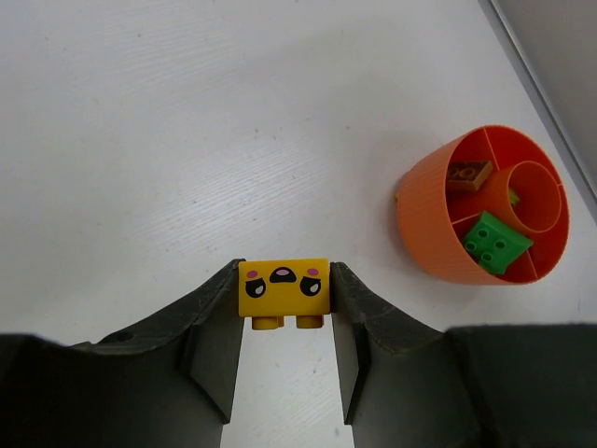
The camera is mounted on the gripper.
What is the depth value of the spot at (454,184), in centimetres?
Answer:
33.1
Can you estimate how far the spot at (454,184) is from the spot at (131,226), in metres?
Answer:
0.289
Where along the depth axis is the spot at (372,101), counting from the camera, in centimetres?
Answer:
41.4
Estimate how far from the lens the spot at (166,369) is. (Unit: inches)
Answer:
2.5
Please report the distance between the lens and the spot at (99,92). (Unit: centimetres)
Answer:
32.1
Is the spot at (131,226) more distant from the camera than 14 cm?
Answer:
yes
